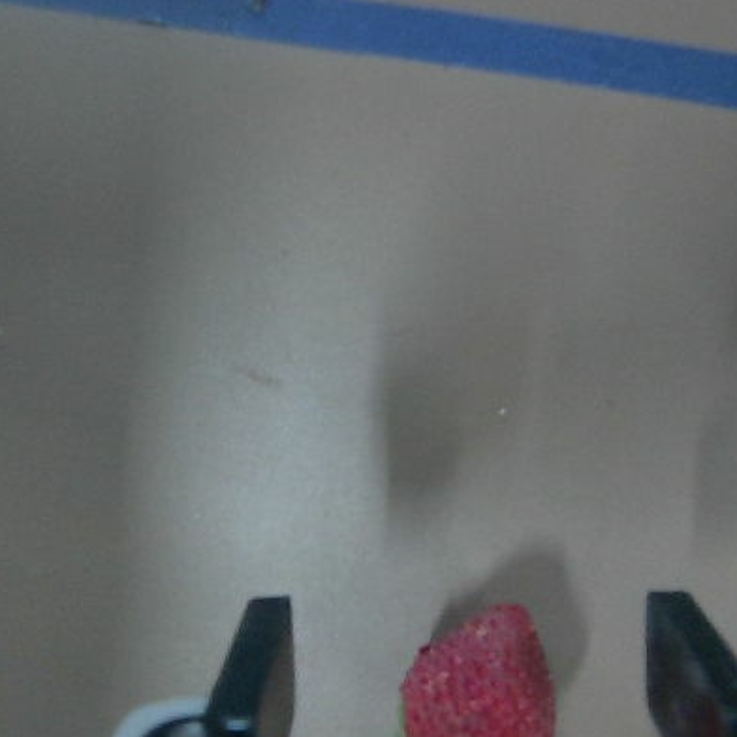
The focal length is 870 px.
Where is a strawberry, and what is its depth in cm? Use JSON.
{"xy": [476, 689], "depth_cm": 17.4}
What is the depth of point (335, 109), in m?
0.173
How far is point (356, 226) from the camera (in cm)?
17.7
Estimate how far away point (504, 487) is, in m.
0.184
